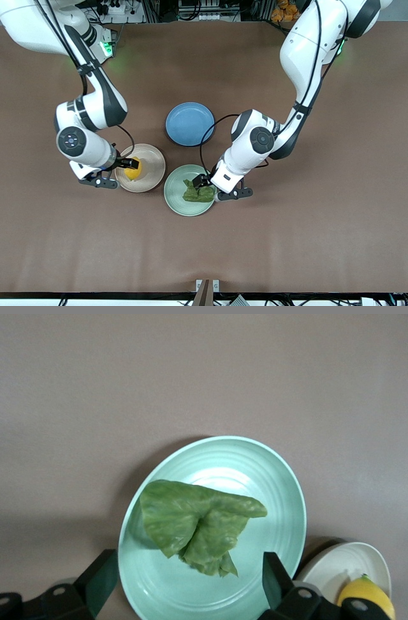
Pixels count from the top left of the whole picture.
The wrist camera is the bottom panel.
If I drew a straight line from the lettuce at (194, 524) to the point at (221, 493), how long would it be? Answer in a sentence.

They're about 3.9 centimeters apart.

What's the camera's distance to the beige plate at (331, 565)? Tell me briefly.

33.6 centimeters or so.

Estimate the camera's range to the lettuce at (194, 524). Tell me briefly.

Estimated at 22.9 centimeters.

